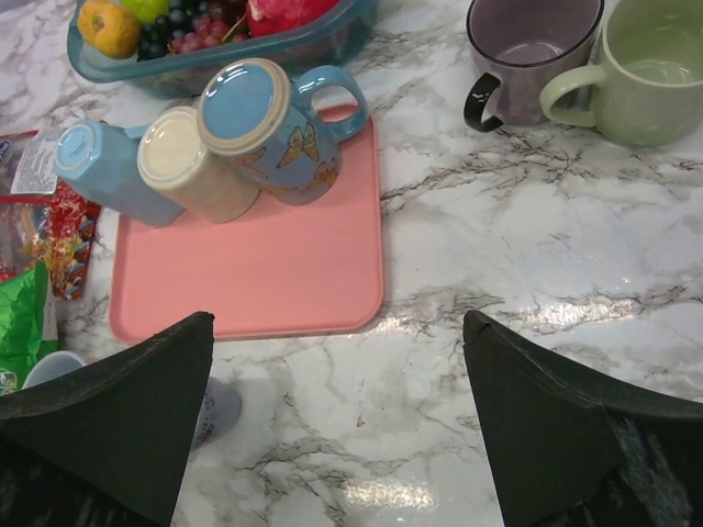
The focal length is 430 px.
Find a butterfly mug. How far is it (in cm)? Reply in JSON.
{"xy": [259, 121], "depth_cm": 31.6}
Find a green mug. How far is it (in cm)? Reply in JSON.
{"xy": [657, 71], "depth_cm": 33.9}
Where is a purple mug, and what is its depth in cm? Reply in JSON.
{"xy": [525, 41], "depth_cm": 36.8}
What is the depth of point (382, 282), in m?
0.37
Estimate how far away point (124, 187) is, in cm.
40.4
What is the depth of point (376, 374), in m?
0.36
